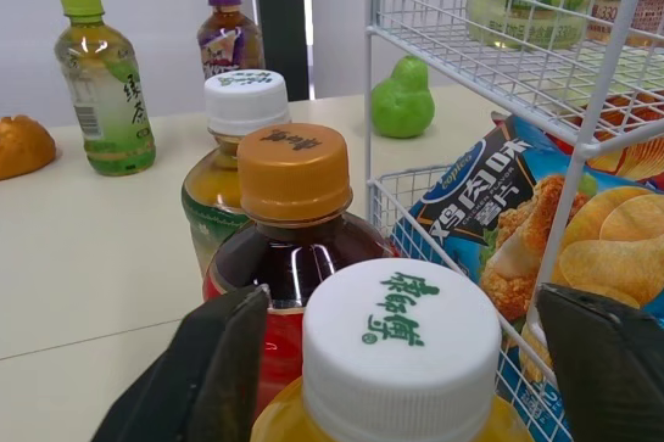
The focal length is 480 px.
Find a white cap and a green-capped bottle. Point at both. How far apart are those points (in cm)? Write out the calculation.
White cap: pixel (401, 333), depth ~ 7.0 cm
Green-capped bottle: pixel (95, 55), depth ~ 40.4 cm
Offset across the image ~ 29.4 cm
Depth offset = 40.4 - 7.0 = 33.4 cm
Distance = sqrt(offset across the image**2 + depth offset**2) = sqrt(29.4**2 + 33.4**2) = 44.5 cm
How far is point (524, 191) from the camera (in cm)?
23.3
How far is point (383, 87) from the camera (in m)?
0.520
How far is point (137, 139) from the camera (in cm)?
45.2
